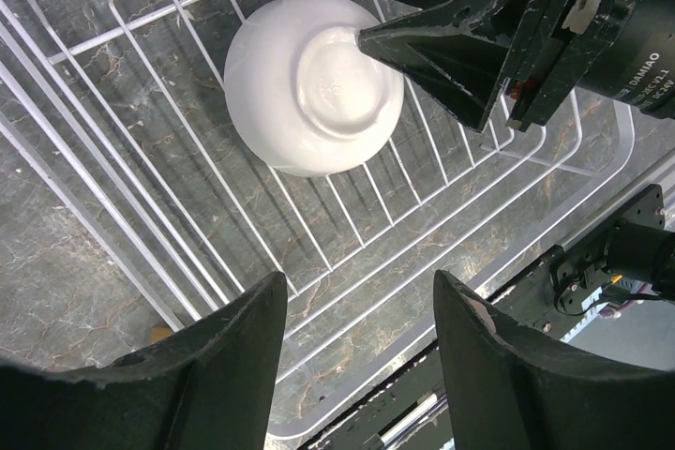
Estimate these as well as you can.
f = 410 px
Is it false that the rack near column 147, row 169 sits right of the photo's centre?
Yes
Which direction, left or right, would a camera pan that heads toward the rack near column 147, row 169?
Left
